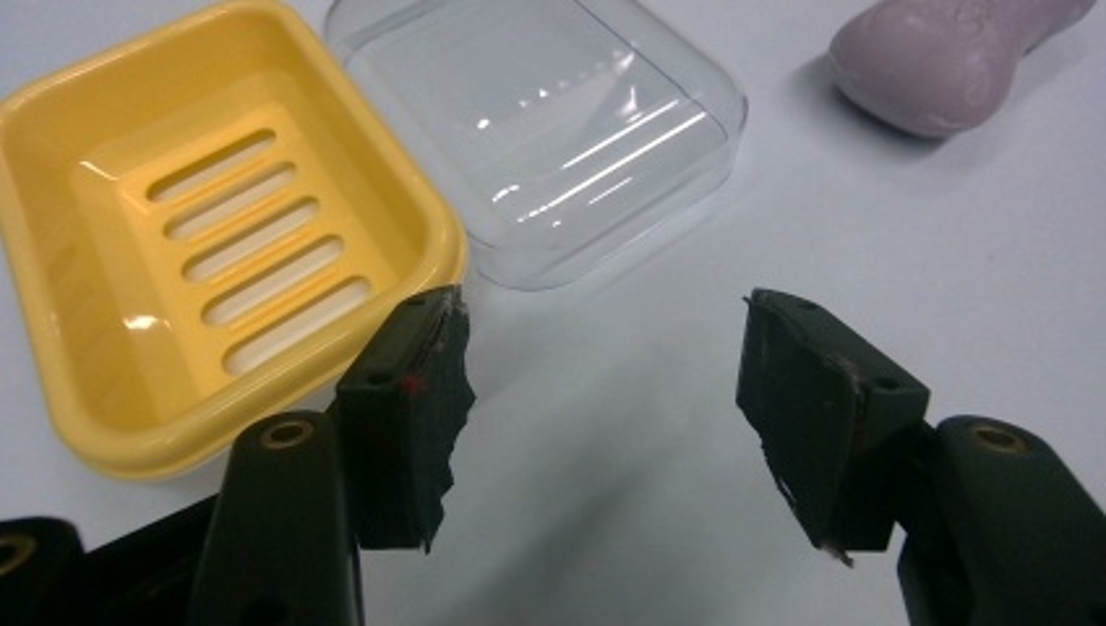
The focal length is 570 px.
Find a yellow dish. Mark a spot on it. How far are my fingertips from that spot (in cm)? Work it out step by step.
Where the fingertips would meet: pixel (601, 351), depth ≈ 11.4 cm
Yellow dish: pixel (228, 223), depth ≈ 17.0 cm
Ahead = object depth − fingertip depth = 17.0 − 11.4 = 5.6 cm
Right of the fingertips ≈ -10.8 cm
Down from the fingertips ≈ -3.5 cm
Distance = √(ahead² + right² + down²) = √(5.6² + (-10.8)² + (-3.5)²) = 12.7 cm
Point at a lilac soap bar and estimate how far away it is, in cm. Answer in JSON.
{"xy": [927, 56], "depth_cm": 15.8}
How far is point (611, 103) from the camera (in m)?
0.194
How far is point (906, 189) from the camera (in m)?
0.172
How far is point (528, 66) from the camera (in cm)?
20.4
